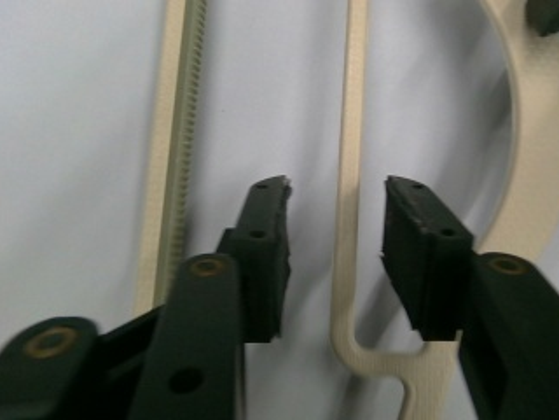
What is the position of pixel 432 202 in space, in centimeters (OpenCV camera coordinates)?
(3.6, -0.2, 8.6)

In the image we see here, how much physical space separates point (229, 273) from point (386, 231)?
0.147ft

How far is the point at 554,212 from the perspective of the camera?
10.8 centimetres

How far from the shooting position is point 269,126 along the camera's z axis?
0.131m

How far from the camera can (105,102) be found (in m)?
0.125

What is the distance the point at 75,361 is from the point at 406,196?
7.2 centimetres

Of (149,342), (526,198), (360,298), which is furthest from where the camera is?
(360,298)

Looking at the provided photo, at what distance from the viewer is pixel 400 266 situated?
0.087m

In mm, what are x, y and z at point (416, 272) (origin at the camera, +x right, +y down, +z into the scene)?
(29, 13, 79)

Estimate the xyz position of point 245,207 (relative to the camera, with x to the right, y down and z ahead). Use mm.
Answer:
(-8, -1, 89)

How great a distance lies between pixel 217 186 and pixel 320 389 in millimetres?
75

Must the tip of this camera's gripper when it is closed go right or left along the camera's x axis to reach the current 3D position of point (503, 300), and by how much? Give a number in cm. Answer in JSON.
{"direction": "right", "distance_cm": 1.7}

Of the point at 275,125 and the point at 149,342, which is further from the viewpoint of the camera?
the point at 275,125

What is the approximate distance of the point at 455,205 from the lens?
0.137 meters

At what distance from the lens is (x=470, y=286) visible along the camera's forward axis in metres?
0.070

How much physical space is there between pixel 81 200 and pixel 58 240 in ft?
0.044

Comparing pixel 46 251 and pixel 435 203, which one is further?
pixel 46 251

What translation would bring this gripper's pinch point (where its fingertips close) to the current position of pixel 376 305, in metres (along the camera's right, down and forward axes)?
(0.014, 0.031, 0.019)

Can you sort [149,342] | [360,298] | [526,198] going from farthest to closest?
[360,298] → [526,198] → [149,342]

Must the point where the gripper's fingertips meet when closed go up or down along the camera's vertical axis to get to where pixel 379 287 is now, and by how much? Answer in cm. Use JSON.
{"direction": "down", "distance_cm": 2.5}

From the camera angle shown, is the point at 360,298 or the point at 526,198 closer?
the point at 526,198

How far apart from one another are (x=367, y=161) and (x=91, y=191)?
0.091 m

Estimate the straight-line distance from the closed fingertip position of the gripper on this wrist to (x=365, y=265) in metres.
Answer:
0.029

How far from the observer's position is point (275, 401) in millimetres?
122

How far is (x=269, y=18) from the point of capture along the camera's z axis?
0.134m

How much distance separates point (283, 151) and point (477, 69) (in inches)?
3.38

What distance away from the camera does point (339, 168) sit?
10.3 centimetres
